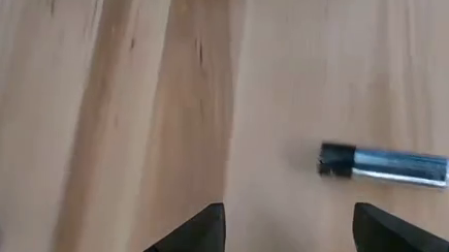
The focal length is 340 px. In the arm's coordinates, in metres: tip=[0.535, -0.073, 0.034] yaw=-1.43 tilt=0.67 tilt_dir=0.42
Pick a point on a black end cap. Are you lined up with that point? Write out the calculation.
Black end cap: pixel (337, 160)
Spot straight below the gripper: (303, 224)
Gap right in the image: about 0.014 m
Gap up in the image: about 0.023 m
Image right, in the arm's axes = (cos(yaw), sin(yaw)) = (cos(-1.43), sin(-1.43)) = (0.140, -0.990)
Image up, in the arm's axes = (-sin(yaw), cos(yaw)) = (0.990, 0.140)
Move = gap right * image right + gap up * image up = 0.014 * (0.140, -0.990) + 0.023 * (0.990, 0.140) = (0.025, -0.011) m
New position = tip + move = (0.535, -0.073) + (0.025, -0.011) = (0.560, -0.084) m
Distance to move = sqrt(0.025^2 + (-0.011)^2) = 0.027 m
Lined up (within 0.02 m)? 0.027 >= 0.02, so no
